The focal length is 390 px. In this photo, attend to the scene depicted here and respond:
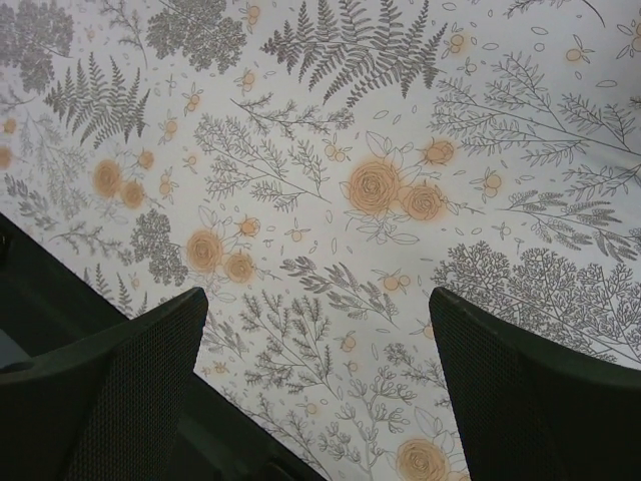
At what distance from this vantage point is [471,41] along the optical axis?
28.7cm

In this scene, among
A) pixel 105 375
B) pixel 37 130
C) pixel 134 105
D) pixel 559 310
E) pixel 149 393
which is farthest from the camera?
pixel 37 130

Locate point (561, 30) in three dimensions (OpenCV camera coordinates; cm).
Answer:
(16.5, -14.7, 26.7)

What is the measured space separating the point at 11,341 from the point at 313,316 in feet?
1.327

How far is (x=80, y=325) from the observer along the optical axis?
0.434 meters

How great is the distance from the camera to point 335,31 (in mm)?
324

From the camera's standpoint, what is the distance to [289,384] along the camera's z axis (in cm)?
34.3

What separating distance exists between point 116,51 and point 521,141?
403 millimetres

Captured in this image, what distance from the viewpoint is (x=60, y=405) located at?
0.067 meters

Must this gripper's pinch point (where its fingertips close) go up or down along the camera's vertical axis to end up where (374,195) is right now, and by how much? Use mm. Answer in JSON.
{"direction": "up", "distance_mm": 58}

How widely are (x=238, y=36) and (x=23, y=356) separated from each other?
1.462 ft

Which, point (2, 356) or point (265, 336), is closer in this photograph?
point (265, 336)

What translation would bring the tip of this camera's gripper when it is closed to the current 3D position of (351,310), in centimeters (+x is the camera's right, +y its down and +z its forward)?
(2.6, 3.4, 17.4)

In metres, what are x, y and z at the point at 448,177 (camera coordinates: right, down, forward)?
(0.095, -0.050, 0.294)

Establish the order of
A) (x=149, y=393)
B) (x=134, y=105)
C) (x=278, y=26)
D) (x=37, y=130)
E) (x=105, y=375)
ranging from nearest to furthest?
(x=105, y=375), (x=149, y=393), (x=278, y=26), (x=134, y=105), (x=37, y=130)

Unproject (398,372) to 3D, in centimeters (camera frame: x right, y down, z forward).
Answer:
(6.1, 10.0, 31.0)

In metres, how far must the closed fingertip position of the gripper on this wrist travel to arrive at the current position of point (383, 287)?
0.172

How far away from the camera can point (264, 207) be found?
0.350 metres

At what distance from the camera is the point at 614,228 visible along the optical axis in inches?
10.13

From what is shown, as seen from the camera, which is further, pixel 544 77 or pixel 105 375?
pixel 544 77

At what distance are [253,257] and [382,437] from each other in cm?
18.5

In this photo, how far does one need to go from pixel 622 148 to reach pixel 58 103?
539 mm

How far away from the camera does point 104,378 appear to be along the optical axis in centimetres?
8.0

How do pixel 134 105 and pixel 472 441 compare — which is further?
pixel 134 105

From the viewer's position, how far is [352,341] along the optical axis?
1.060 feet

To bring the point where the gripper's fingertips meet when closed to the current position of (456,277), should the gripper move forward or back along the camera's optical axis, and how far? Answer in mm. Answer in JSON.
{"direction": "forward", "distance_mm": 144}

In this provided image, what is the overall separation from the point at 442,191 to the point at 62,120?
1.383 feet
